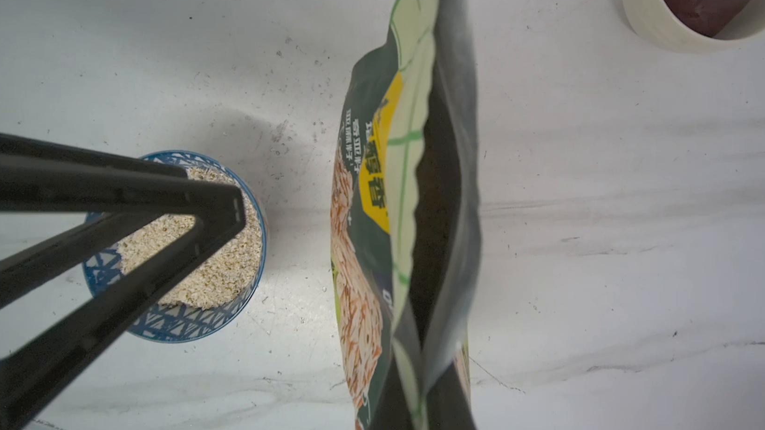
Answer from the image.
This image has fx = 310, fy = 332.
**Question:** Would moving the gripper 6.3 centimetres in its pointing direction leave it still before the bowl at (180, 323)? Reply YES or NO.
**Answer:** YES

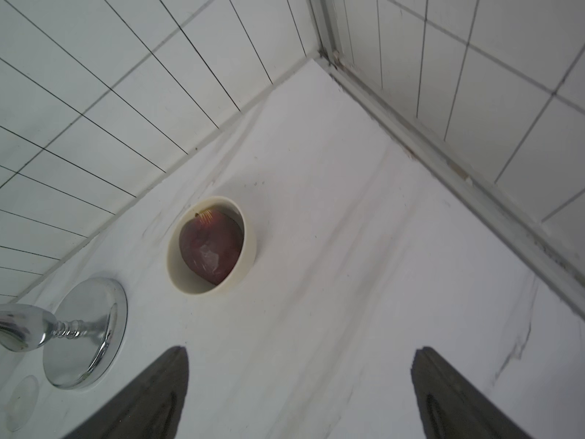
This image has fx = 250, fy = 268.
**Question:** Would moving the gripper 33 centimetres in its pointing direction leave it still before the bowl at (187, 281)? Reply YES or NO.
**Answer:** NO

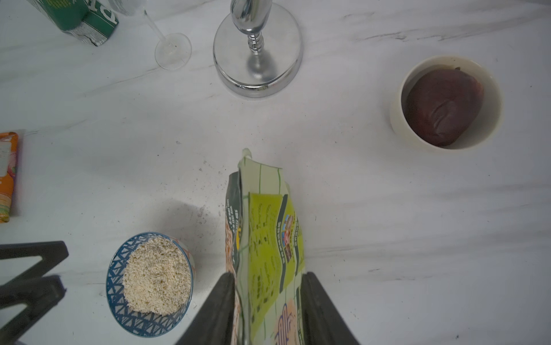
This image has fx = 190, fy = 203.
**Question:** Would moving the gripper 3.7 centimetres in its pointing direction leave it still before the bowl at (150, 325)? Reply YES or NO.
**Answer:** YES

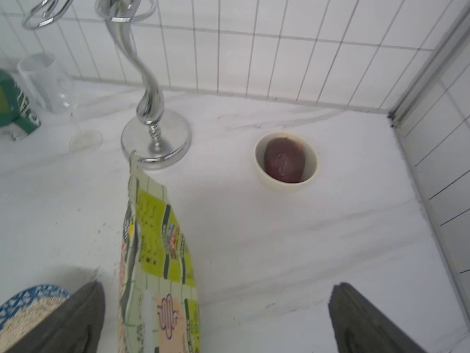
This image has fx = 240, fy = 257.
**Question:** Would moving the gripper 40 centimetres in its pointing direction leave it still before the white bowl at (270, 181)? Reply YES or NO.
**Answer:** NO

